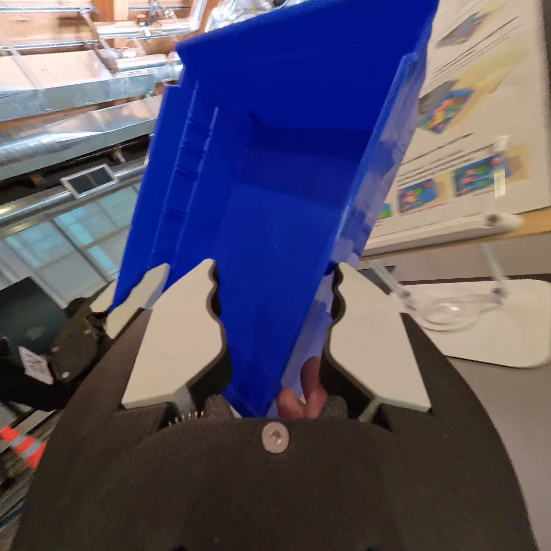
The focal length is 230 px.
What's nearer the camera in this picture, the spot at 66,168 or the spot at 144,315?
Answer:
spot at 144,315
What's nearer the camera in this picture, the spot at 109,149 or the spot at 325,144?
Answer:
spot at 325,144
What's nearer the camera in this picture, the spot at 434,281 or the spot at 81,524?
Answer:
spot at 81,524
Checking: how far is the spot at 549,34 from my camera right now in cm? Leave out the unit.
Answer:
22.2
